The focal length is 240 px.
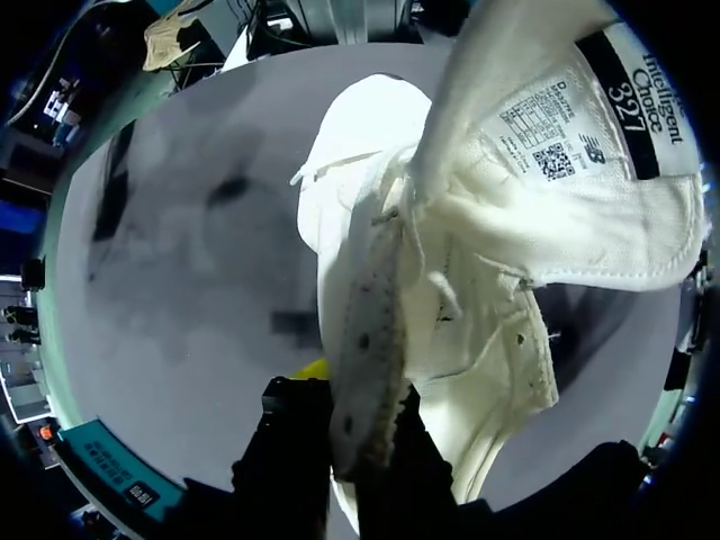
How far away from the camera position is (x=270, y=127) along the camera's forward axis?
190 mm

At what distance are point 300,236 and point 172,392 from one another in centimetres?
22.7

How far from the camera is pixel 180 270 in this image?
18.8cm

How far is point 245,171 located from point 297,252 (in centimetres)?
9.4

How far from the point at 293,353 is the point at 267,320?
3.3cm

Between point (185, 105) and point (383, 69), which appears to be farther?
point (185, 105)

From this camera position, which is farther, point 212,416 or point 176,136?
point 176,136

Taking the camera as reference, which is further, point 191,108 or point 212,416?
point 191,108

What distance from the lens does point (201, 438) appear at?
0.577 ft

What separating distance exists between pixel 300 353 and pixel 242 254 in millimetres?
93

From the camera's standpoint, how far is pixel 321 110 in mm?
186

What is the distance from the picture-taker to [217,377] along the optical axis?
7.02 inches

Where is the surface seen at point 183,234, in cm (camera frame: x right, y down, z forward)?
(-16.5, -3.4, 19.0)

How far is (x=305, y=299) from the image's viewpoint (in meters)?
0.176

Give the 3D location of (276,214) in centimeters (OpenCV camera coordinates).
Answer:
(-6.1, -4.4, 18.2)

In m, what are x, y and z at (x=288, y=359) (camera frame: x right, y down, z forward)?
(-0.050, 0.071, 0.174)

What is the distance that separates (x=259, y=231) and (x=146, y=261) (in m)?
0.157

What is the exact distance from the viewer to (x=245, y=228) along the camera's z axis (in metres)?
0.184

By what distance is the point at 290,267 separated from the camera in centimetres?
17.8

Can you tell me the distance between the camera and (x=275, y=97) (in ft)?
0.632

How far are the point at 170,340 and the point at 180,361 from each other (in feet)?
0.081
